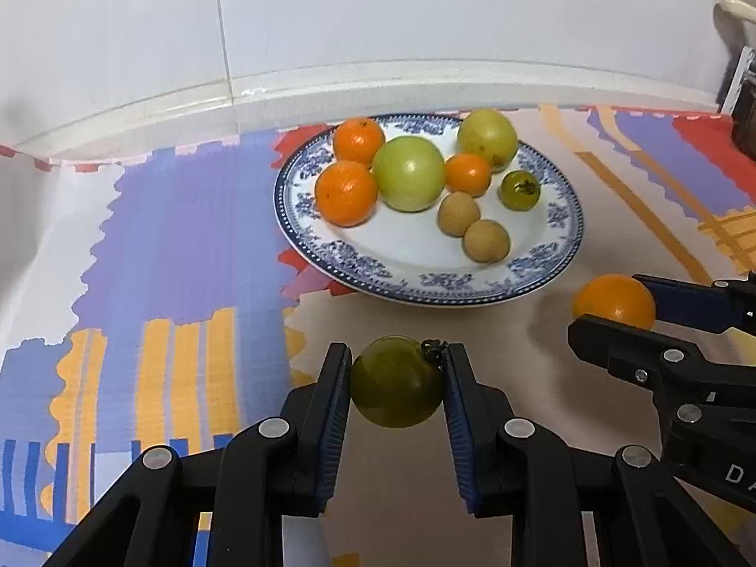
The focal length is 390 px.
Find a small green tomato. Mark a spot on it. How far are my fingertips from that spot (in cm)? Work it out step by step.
Where the fingertips would meet: pixel (394, 357), depth ~ 13.1 cm
Small green tomato: pixel (520, 190), depth ~ 25.8 cm
Forward = object depth - fingertip depth = 25.8 - 13.1 = 12.7 cm
Right of the fingertips ~ 8.6 cm
Down from the fingertips ~ -7.9 cm
Total distance = sqrt(forward**2 + right**2 + down**2) = sqrt(12.7**2 + 8.6**2 + (-7.9)**2) = 17.3 cm
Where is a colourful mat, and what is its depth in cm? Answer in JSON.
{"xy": [177, 237], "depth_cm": 24.4}
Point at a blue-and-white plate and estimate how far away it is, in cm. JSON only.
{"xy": [553, 263], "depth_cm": 22.3}
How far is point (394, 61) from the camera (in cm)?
33.5
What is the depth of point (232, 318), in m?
0.201
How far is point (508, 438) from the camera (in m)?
0.074
